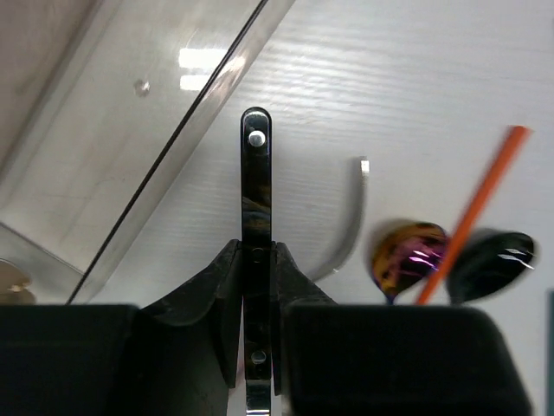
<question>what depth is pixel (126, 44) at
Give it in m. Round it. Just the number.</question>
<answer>0.17</answer>
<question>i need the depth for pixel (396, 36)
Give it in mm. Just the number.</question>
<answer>172</answer>
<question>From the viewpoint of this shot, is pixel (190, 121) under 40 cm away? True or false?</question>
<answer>True.</answer>
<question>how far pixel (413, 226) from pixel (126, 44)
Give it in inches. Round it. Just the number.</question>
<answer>7</answer>
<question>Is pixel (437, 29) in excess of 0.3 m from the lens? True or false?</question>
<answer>False.</answer>
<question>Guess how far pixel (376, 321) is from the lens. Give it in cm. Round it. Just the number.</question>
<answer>3</answer>
